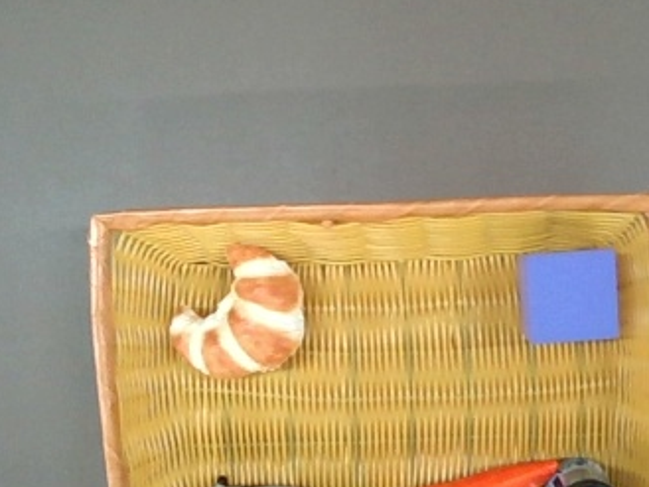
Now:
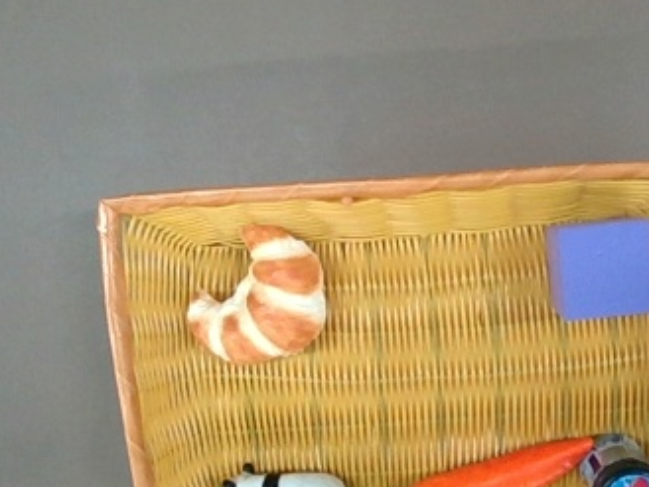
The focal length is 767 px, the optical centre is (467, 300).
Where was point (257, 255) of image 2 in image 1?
[240, 272]
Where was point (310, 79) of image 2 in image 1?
[299, 110]
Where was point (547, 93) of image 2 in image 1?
[522, 130]
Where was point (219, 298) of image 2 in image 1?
[202, 314]
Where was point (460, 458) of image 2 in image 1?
[429, 477]
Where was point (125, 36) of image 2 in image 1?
[125, 63]
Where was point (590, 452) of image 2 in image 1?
[555, 474]
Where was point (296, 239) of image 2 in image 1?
[278, 259]
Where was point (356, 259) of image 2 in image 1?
[335, 281]
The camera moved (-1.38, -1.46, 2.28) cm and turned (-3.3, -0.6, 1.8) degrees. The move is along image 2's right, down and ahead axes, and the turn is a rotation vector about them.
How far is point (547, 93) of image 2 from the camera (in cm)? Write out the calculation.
In image 1: (522, 130)
Lens distortion: small
Corrected for the turn = (522, 130) rotated by (3.3, 0.6, -1.8) degrees = (525, 81)
Parallax in x = 525 − 547 = -22 px
Pixels from centre = 525 − 467 = 58 px
Depth = (focal length × move right − pixels from centre × move ahead) / parallax = (767 × (-1.38) − 58 × 2.28) / (-22) = (-1058.46 − 132.24) / (-22) = -1190.7 / (-22) = 54.1 cm
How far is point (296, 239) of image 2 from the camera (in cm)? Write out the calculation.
In image 1: (278, 259)
Lens distortion: small
Corrected for the turn = (278, 259) rotated by (3.3, 0.6, -1.8) degrees = (284, 221)
Parallax in y = 221 − 239 = -18 px
Pixels from centre = 221 − 300 = -79 px
Depth = (focal length × move down − pixels from centre × move ahead) / parallax = (767 × (-1.46) − (-79) × 2.28) / (-18) = (-1119.82 − (-180.12)) / (-18) = -939.7 / (-18) = 52.2 cm
